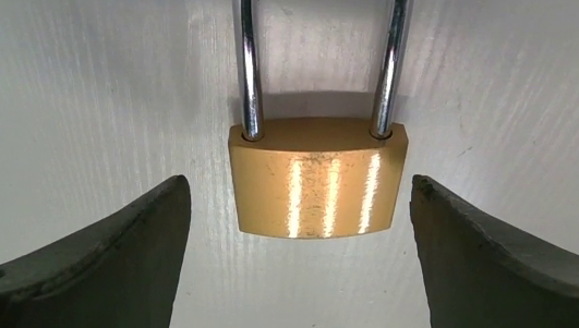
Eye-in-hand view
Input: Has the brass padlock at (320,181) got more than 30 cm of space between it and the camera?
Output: No
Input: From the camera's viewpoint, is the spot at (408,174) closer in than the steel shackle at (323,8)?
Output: No
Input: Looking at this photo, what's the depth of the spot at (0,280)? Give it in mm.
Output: ~72 mm
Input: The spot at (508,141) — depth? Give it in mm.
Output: ~163 mm
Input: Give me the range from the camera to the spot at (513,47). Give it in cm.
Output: ~13.4 cm
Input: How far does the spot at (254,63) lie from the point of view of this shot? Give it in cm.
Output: ~13.6 cm
